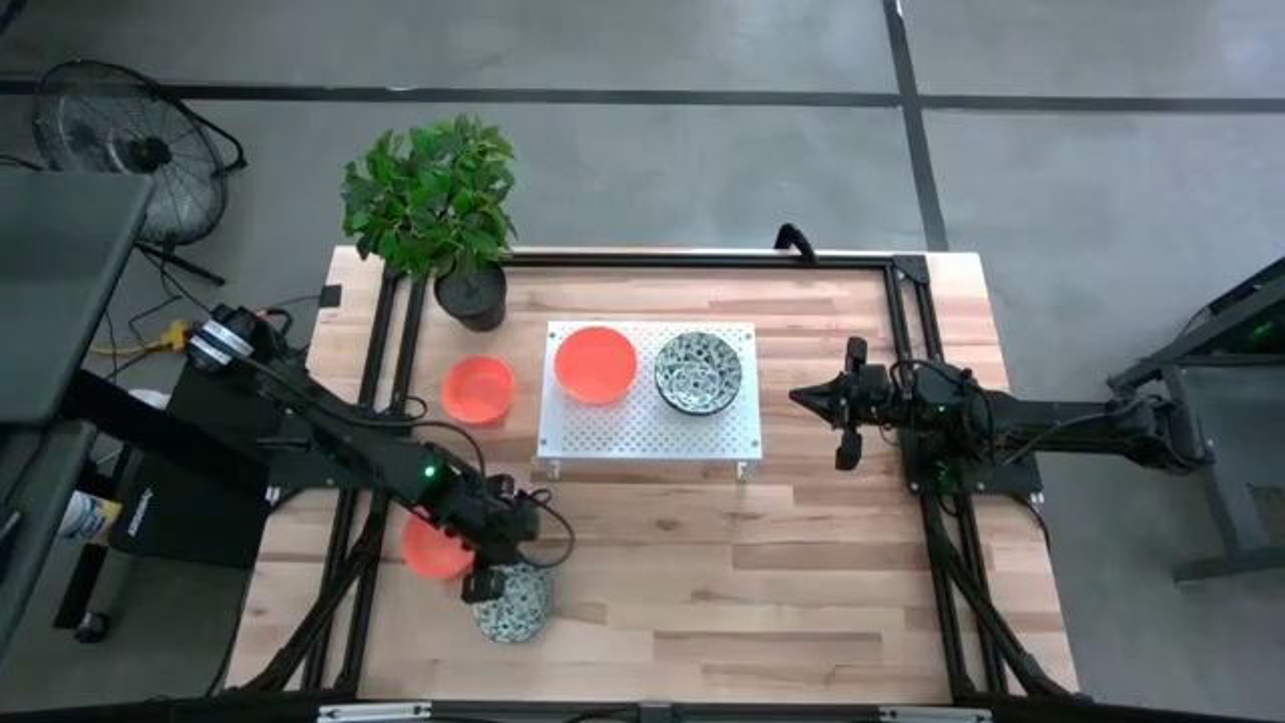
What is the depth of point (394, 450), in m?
0.727
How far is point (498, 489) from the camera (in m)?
0.910
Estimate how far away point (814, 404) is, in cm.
90.9
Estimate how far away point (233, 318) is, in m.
0.688
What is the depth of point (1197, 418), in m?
0.818
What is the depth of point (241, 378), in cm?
70.5
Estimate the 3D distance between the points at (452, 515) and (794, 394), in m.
0.489
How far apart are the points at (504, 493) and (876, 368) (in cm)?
53.6
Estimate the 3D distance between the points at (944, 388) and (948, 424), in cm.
15.4
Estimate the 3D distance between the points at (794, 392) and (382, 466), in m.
0.553
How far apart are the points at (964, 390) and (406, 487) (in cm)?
68.0
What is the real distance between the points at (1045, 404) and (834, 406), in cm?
26.8
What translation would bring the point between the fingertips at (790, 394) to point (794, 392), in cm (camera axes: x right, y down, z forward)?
0.4, -0.3, -0.6
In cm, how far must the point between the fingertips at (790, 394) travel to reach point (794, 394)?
0.9
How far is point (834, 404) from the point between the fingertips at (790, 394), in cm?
6.7
